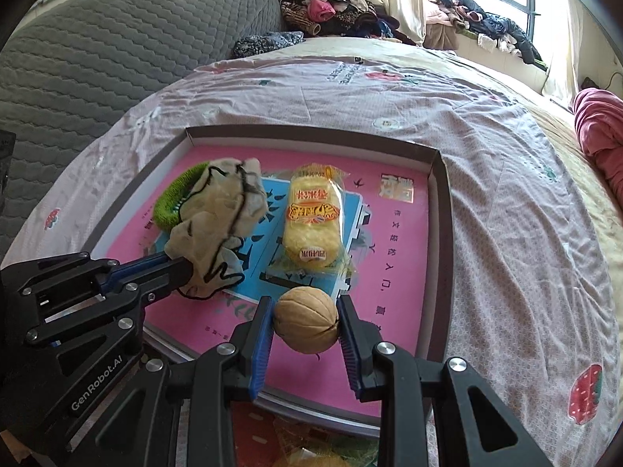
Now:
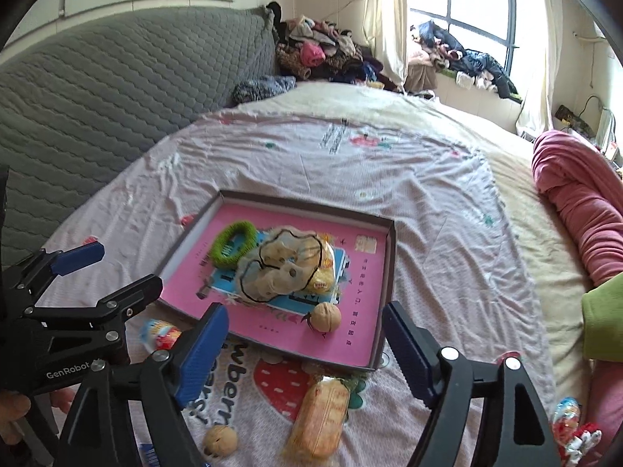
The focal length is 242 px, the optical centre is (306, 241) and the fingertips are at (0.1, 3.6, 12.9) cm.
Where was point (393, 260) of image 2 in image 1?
[446, 210]
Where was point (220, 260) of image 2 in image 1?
[163, 218]
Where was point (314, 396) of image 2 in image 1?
out of view
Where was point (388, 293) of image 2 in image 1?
[442, 269]
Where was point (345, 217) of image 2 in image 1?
[361, 148]
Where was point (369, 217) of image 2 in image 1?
[399, 146]
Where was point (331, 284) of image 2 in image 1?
[336, 252]
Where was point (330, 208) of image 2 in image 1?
[340, 134]
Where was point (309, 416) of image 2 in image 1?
out of view
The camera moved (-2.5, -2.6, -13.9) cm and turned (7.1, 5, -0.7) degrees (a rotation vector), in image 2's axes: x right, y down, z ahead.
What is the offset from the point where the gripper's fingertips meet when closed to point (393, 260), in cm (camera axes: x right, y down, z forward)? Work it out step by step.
Same point in image 1: (446, 210)
Lens distortion: too large to triangulate
Depth ≈ 30.4 cm
Right of the camera ≈ 11.4 cm
Down from the camera ≈ 2.6 cm
Offset = (right, down, depth) - fingertips = (11.4, 2.6, 30.4) - (0.1, 3.6, 12.9) = (11.3, -1.0, 17.5) cm
Would closing now pinch that exact spot? no
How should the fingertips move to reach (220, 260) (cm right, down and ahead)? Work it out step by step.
Same point in image 1: (163, 218)
Lens distortion: too large to triangulate
Depth ≈ 31.3 cm
Right of the camera ≈ -11.7 cm
Down from the camera ≈ 2.7 cm
Offset = (right, down, depth) - fingertips = (-11.7, 2.7, 31.3) - (0.1, 3.6, 12.9) = (-11.8, -0.9, 18.4) cm
Would closing now pinch that exact spot? no
